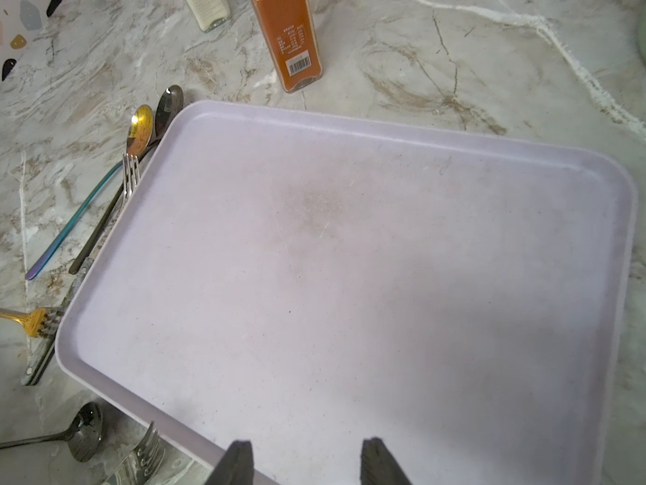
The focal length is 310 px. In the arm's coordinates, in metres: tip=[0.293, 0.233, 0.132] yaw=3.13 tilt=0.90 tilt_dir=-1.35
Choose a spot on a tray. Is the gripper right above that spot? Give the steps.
Tray: pixel (351, 290)
Where the gripper would land: (358, 438)
Error right in the image: about 0.000 m
Error up in the image: about 0.091 m
Image right, in the arm's axes = (cos(yaw), sin(yaw)) = (cos(3.13), sin(3.13)) = (-1.000, 0.012)
Image up, in the arm's axes = (-sin(yaw), cos(yaw)) = (-0.012, -1.000)
Move = error right * image right + error up * image up = 0.000 * (-1.000, 0.012) + 0.091 * (-0.012, -1.000) = (-0.001, -0.091) m
Target = tip + move = (0.293, 0.233) + (-0.001, -0.091) = (0.292, 0.142) m
Length of the move = sqrt((-0.001)^2 + (-0.091)^2) = 0.091 m
Lined up (within 0.02 m)? 0.091 >= 0.02, so no
